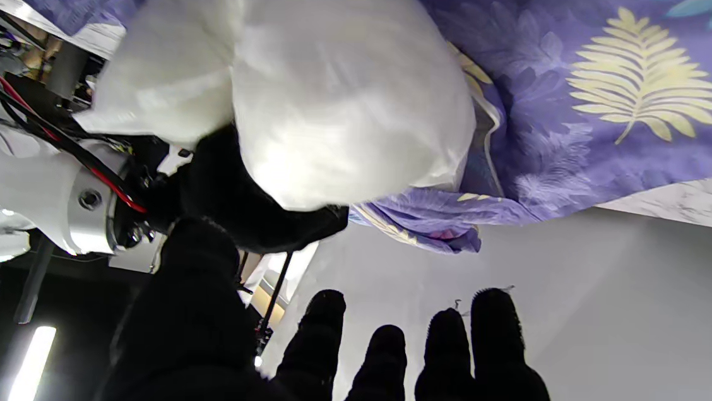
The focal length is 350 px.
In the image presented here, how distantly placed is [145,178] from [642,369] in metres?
0.50

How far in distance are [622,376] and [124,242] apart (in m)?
0.49

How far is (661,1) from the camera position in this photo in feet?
0.44

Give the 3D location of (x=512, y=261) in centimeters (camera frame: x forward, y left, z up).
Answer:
(49.8, -23.0, -8.9)

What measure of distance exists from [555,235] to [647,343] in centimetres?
16.3

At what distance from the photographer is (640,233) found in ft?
1.33

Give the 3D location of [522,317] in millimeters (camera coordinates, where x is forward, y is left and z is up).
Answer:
(454, -225, -159)

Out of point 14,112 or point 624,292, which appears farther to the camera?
point 624,292

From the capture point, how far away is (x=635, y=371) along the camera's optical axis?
0.35 metres

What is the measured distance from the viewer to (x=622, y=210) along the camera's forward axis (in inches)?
15.73

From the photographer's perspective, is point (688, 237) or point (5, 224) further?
point (688, 237)

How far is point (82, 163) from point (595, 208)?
544mm

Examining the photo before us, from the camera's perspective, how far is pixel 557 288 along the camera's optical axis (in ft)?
1.45

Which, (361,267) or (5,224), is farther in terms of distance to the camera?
(361,267)

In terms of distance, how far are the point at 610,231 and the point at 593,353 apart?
152 mm

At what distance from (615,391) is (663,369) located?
0.168ft

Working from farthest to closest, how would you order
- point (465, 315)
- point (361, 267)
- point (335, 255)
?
1. point (335, 255)
2. point (361, 267)
3. point (465, 315)

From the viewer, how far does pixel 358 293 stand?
720 millimetres

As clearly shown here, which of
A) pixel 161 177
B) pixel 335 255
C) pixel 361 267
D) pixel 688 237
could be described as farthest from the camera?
pixel 335 255

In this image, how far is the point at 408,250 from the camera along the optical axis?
66.5 cm

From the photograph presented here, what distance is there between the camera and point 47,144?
0.708 ft

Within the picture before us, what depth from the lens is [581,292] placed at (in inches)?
16.56

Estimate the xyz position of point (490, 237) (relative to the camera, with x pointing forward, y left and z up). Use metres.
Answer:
(0.544, -0.214, -0.060)
